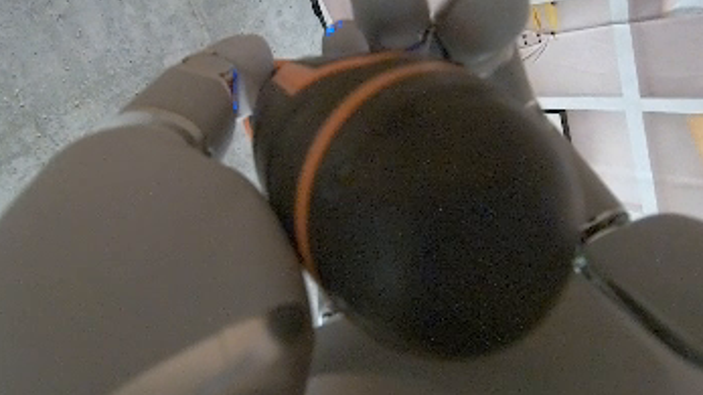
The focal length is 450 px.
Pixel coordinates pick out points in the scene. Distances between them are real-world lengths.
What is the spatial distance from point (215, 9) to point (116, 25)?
20.3cm

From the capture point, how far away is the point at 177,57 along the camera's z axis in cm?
88.2

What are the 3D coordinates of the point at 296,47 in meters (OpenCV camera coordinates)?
(-0.132, -0.328, 1.048)

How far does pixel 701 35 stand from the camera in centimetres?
46.5

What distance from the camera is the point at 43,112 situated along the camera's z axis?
2.472 ft

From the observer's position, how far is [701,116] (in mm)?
509

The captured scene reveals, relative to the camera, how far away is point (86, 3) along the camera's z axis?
2.520 feet

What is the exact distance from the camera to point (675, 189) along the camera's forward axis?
58.2cm

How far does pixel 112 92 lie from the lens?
2.679 ft

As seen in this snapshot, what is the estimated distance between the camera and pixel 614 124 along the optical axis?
592 millimetres

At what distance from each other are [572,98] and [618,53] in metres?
0.086

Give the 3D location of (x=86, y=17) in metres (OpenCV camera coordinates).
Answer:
(-0.482, -0.301, 0.772)

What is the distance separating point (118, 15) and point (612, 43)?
2.621 feet

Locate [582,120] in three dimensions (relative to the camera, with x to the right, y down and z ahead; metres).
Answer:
(0.307, -0.096, 0.623)

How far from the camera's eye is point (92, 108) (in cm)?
80.1
